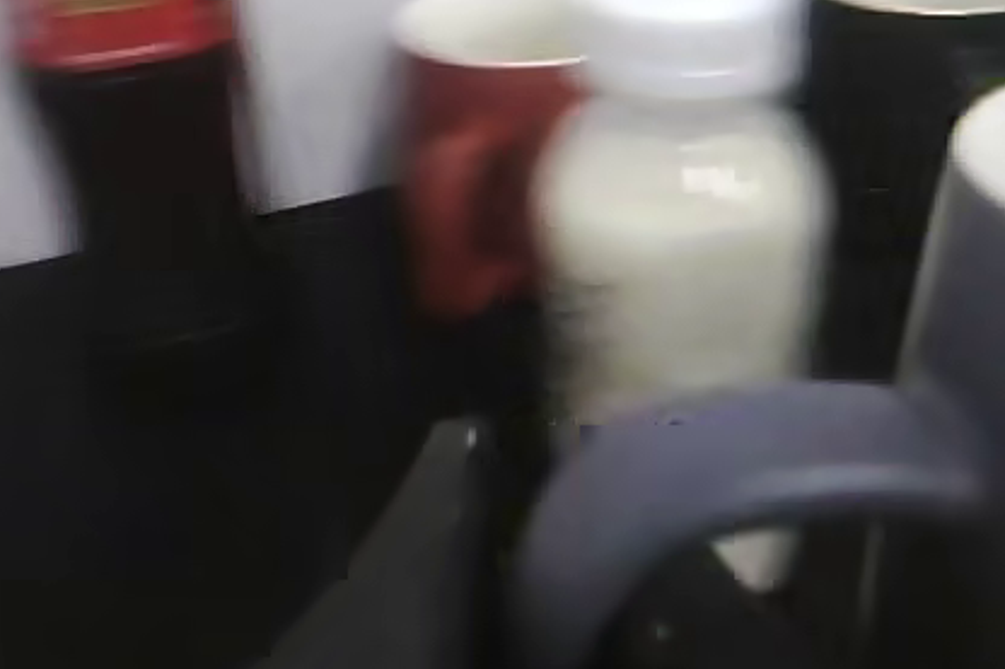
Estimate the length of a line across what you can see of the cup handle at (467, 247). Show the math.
Physical size: about 5.2 cm
Opposite edges: (445, 137), (480, 312)
Size in the image = sqrt((480 - 445)^2 + (312 - 137)^2) = 178 px
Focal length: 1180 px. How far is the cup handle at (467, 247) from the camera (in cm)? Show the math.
Distance from the camera = focal length * physical size / size in the image = 1180 * 5.2 / 178 = 34.5 cm
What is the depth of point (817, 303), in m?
0.366
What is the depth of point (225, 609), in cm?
26.7
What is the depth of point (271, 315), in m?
0.364
